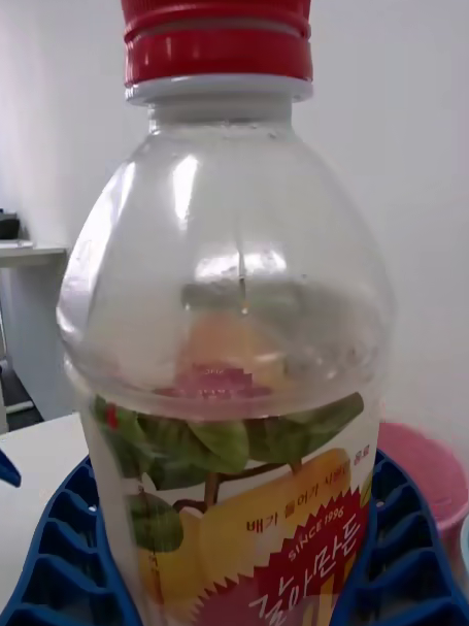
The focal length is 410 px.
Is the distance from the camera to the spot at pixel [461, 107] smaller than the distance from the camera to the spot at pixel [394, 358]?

yes

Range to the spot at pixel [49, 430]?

around 32.7in

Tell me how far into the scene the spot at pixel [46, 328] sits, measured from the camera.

around 69.4in

